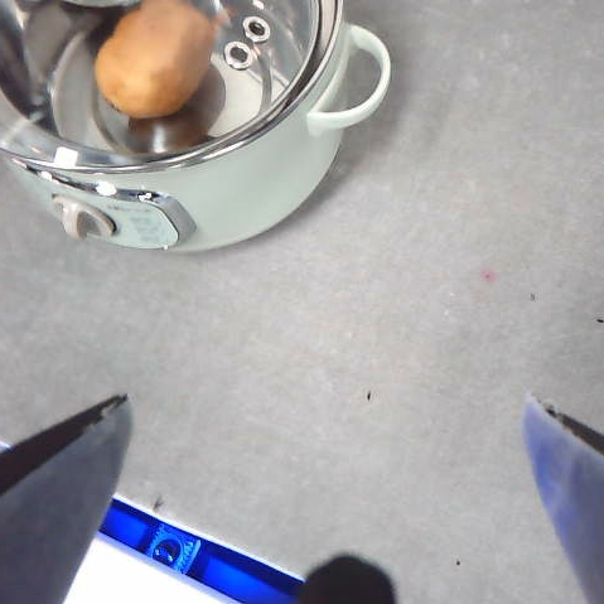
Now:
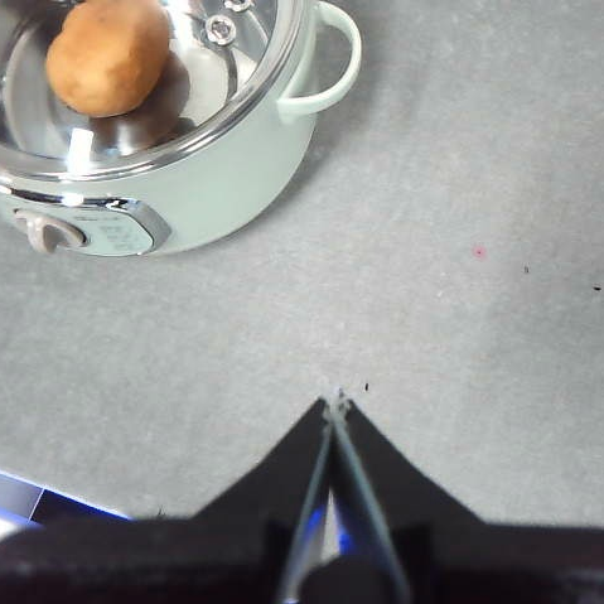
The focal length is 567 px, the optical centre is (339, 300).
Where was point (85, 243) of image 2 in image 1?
[114, 233]
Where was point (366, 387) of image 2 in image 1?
[368, 396]
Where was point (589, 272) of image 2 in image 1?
[593, 305]
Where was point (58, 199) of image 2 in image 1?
[94, 188]
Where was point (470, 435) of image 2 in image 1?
[466, 452]
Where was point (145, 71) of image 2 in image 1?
[187, 78]
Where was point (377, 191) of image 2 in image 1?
[394, 210]
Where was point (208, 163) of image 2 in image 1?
[238, 166]
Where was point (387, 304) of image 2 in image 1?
[395, 318]
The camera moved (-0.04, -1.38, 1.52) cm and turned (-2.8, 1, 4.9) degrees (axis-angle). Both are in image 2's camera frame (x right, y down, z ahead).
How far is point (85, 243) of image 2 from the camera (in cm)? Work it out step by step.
Same point in image 1: (114, 233)
Lens distortion: small
With the camera's turn undone = (114, 233) rotated by (2.8, -1, -4.9) degrees = (95, 224)
Shift in y = 224 - 243 = -19 px
Pixels from centre = 224 - 300 = -76 px
Depth = (focal length * move down - pixels from centre * move ahead) / shift = (567 * (-1.38) - (-76) * 1.52) / (-19) = (-782.46 - (-115.52)) / (-19) = -666.94 / (-19) = 35.1 cm
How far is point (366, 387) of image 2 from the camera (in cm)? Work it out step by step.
Same point in image 1: (368, 396)
Lens distortion: small
With the camera's turn undone = (368, 396) rotated by (2.8, -1, -4.9) degrees = (365, 365)
Shift in y = 365 - 387 = -22 px
Pixels from centre = 365 - 300 = 65 px
Depth = (focal length * move down - pixels from centre * move ahead) / shift = (567 * (-1.38) - 65 * 1.52) / (-22) = (-782.46 - 98.8) / (-22) = -881.26 / (-22) = 40.1 cm
